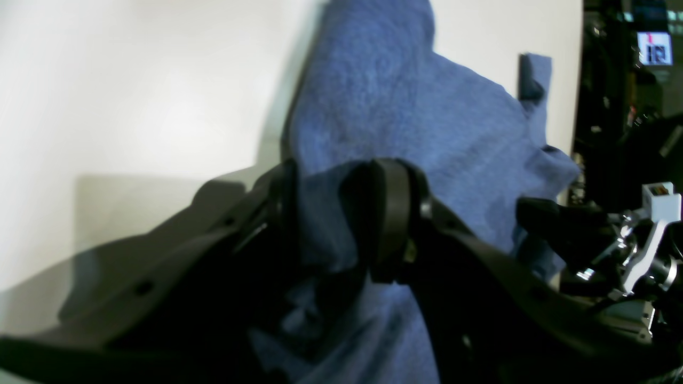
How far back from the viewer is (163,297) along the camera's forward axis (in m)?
0.056

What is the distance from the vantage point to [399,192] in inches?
3.60

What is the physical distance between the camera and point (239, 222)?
3.32 inches

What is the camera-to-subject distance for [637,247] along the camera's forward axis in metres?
0.311

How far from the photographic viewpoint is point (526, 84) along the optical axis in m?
0.347

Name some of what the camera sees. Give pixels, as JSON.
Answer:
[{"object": "table", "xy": [133, 106]}, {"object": "t-shirt", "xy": [384, 96]}]

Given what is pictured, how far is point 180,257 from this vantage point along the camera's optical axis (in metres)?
0.067

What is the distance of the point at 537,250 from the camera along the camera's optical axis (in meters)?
0.351

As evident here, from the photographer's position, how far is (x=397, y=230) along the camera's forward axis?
3.56 inches

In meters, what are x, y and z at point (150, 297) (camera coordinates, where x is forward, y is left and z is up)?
(0.056, 0.038, -0.020)

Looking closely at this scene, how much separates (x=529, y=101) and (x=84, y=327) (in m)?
0.424

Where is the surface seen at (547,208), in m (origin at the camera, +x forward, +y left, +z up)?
(0.329, -0.229, -0.015)
